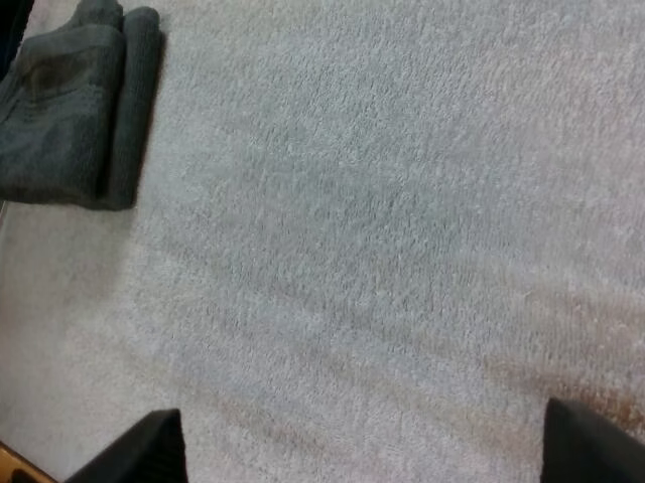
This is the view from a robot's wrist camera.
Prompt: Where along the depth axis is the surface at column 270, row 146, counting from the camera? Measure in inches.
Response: Approx. 15.5in

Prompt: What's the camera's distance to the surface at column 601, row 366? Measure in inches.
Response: Approx. 10.4in

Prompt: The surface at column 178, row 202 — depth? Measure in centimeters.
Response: Approx. 43.4cm

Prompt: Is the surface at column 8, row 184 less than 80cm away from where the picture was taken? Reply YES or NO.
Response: YES

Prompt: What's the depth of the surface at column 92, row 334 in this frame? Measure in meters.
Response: Approx. 0.460m

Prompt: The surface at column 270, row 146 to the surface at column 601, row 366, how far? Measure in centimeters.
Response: Approx. 23.3cm

